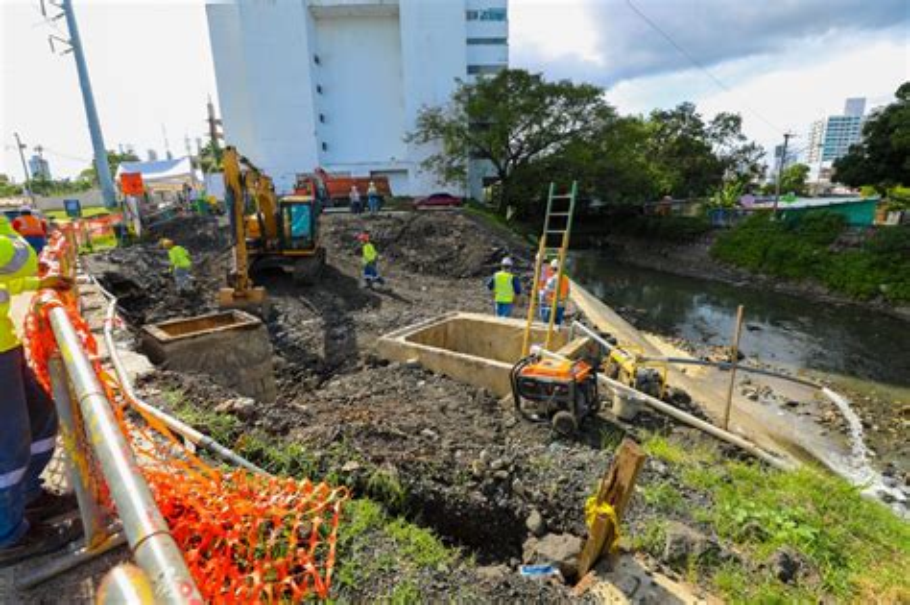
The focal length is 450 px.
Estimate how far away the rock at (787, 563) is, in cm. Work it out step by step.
Endpoints: (787, 548), (787, 583)
Physical span ~ 24.6 cm
Span in pixels = 583 - 548 = 35 px
Distance from the camera = focal length * physical span / span in pixels = 450 * 24.6 / 35 = 316.3 cm
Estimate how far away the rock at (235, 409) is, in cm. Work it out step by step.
Endpoints: (217, 404), (256, 412)
Physical span ~ 36.9 cm
Span in pixels = sqrt((256 - 217)**2 + (412 - 404)**2) = 40 px
Distance from the camera = focal length * physical span / span in pixels = 450 * 36.9 / 40 = 415.1 cm
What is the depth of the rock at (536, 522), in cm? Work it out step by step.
Endpoints: (535, 509), (535, 535)
Physical span ~ 20.9 cm
Span in pixels = 535 - 509 = 26 px
Distance from the camera = focal length * physical span / span in pixels = 450 * 20.9 / 26 = 361.7 cm
